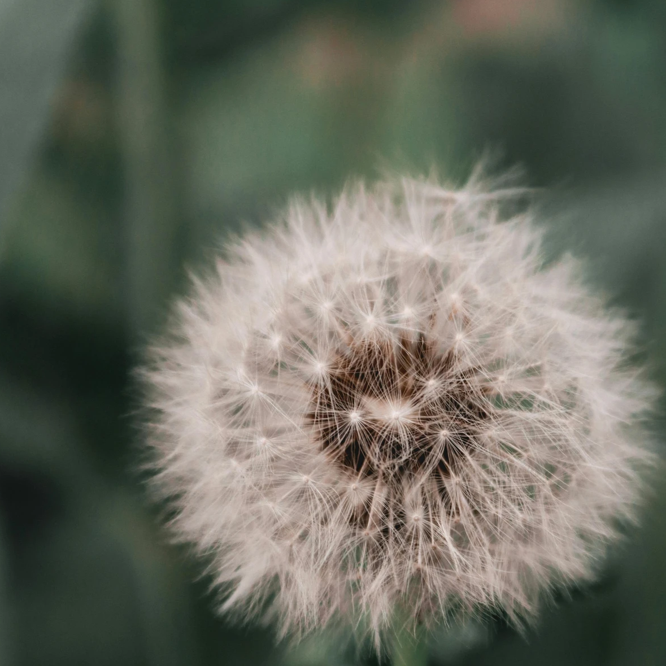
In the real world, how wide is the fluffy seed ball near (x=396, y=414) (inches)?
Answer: 1.8 inches
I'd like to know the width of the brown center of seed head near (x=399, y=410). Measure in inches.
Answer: 0.6 inches
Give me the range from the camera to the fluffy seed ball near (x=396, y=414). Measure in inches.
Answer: 6.2 inches
